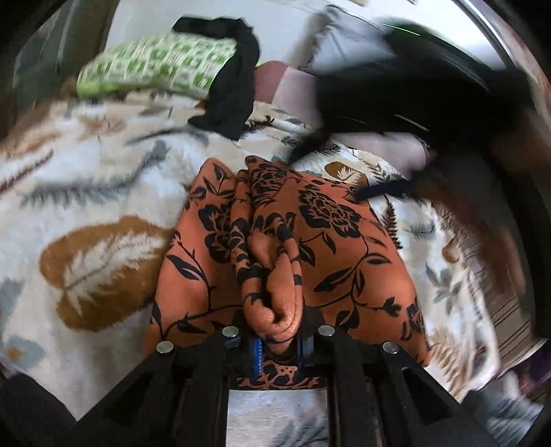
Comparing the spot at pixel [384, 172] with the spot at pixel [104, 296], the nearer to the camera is the spot at pixel [104, 296].
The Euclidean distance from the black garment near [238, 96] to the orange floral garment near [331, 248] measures 0.449 metres.
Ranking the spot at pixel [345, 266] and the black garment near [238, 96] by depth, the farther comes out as the black garment near [238, 96].
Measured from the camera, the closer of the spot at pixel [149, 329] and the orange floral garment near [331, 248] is the spot at pixel [149, 329].
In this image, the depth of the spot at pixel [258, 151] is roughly 0.400 metres.
